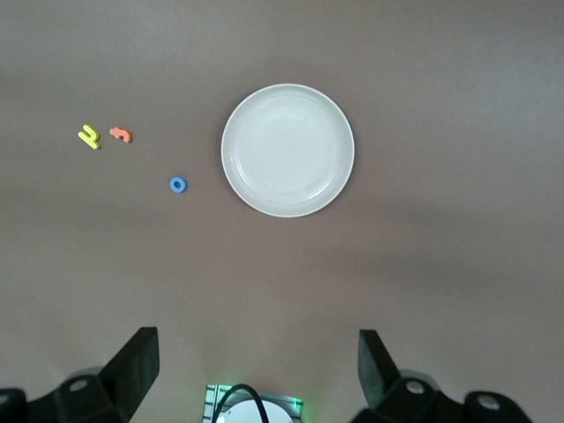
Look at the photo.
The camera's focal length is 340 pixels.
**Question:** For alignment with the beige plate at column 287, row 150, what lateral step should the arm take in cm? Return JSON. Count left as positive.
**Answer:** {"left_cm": -2.0}

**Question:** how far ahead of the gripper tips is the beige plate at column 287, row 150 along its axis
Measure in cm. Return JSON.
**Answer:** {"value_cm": 38.0}

